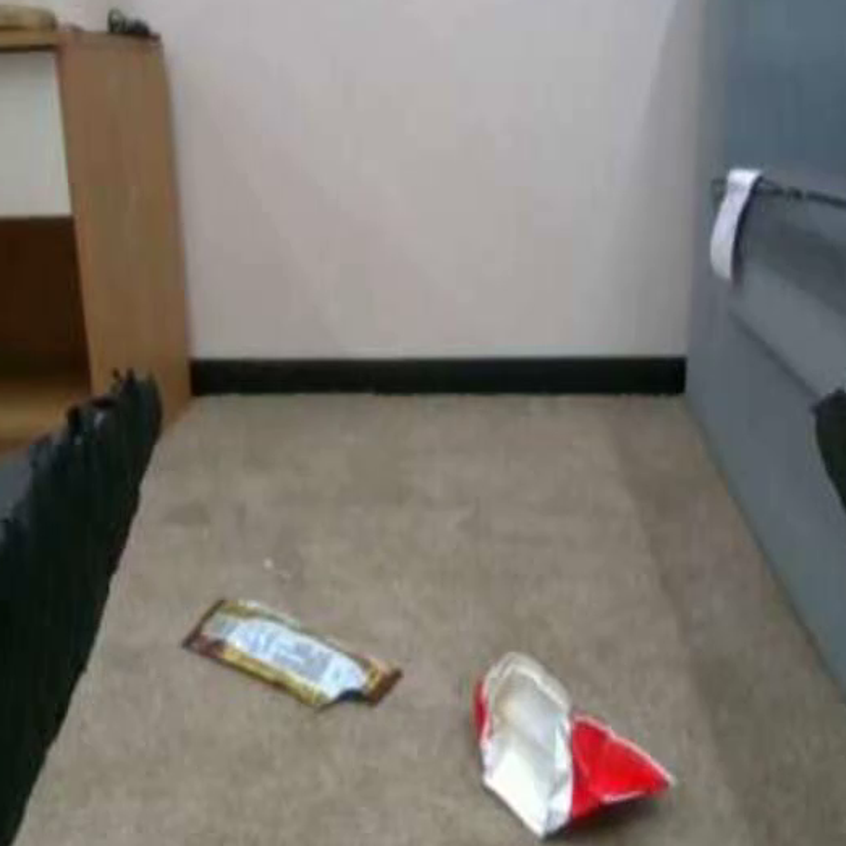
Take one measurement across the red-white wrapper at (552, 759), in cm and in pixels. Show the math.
True size: about 8.7 cm
Opposite edges: (511, 809), (588, 717)
Size in the image = sqrt((588 - 511)^2 + (809 - 717)^2) = 120 px
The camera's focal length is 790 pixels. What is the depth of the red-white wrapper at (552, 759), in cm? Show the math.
Depth = focal length * true size / size in the image = 790 * 8.7 / 120 = 57.3 cm
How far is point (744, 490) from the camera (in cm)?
92.0
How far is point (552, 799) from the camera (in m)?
0.562
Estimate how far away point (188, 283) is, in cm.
133.3
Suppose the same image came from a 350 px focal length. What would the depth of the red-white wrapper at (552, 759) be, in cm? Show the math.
Depth = focal length * true size / size in the image = 350 * 8.7 / 120 = 25.4 cm
